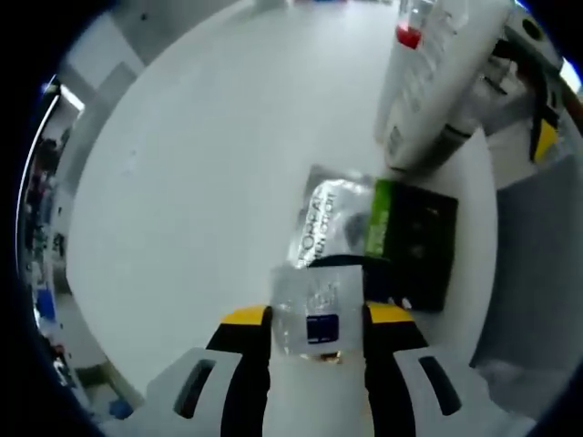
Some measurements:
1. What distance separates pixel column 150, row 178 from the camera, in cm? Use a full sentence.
From the viewpoint of this photo, pixel column 150, row 178 is 21.5 centimeters away.
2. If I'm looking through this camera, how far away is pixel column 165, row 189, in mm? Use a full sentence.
The camera sees pixel column 165, row 189 at a depth of 206 millimeters.
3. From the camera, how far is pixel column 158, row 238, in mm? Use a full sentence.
The distance between the lens and pixel column 158, row 238 is 193 millimeters.
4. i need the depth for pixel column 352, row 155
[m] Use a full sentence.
The distance from the camera to pixel column 352, row 155 is 0.184 meters.
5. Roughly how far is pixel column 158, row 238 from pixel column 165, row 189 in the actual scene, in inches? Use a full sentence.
In the real scene, pixel column 158, row 238 and pixel column 165, row 189 are separated by 2.6 inches, point to point.
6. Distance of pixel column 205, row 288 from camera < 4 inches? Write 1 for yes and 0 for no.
0
